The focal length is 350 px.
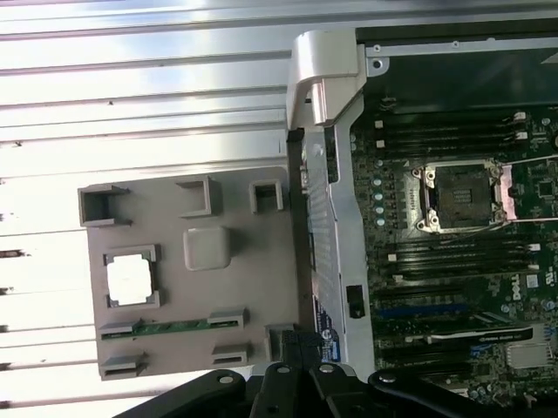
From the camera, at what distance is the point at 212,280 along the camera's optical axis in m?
0.36

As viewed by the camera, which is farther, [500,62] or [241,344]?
[241,344]

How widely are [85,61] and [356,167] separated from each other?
318 millimetres

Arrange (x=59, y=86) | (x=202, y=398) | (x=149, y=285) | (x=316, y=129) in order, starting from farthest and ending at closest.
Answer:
(x=59, y=86) → (x=149, y=285) → (x=316, y=129) → (x=202, y=398)

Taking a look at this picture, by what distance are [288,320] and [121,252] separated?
0.612 ft

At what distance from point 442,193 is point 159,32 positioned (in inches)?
13.92

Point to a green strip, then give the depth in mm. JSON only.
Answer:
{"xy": [171, 326], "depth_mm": 353}

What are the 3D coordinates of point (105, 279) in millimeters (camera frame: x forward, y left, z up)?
(359, 179, -69)

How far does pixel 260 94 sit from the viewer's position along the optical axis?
0.38m

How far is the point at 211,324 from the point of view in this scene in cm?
34.9

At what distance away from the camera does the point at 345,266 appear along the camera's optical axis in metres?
0.21

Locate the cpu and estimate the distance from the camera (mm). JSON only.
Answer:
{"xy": [131, 280], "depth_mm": 348}

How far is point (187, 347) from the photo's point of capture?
0.36 metres

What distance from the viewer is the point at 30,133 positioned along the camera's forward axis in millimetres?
373

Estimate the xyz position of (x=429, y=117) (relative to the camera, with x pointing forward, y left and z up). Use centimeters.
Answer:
(36.5, -16.1, 10.3)

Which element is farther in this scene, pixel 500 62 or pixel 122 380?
pixel 122 380

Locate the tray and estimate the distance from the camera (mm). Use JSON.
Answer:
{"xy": [244, 279], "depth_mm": 365}

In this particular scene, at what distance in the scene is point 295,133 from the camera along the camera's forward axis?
33.4 centimetres

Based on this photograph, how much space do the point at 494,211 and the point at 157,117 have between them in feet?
1.23

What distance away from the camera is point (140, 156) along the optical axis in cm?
37.4

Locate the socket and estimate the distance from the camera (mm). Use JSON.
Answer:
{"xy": [459, 196], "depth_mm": 362}
